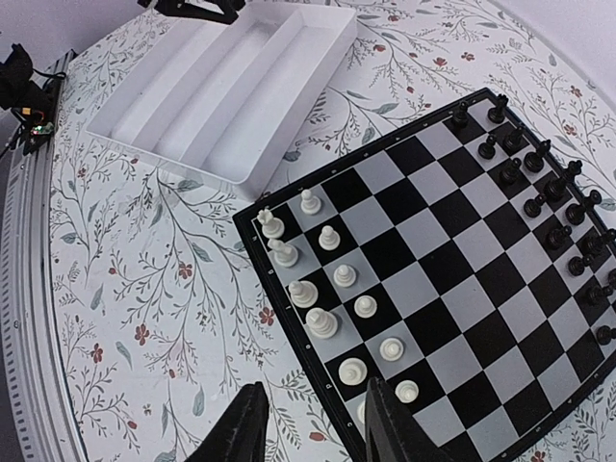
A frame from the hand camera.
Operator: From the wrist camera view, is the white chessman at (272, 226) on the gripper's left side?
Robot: Yes.
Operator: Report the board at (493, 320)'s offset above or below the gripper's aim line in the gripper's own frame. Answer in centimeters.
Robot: It's 5.9 centimeters down in the gripper's frame.
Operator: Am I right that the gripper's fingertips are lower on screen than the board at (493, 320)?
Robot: Yes.
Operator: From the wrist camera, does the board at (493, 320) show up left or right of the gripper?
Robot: My answer: right.
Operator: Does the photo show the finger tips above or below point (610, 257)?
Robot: In the photo, the finger tips are below point (610, 257).
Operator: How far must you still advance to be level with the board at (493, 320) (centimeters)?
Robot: About 9.4 centimeters.
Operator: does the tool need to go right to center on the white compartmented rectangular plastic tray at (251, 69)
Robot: No.
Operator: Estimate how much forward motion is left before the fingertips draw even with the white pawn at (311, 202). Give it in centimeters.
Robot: Looks like 17.6 centimeters.
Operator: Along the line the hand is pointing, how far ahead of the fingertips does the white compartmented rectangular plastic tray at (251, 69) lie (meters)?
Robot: Close to 0.312 meters.
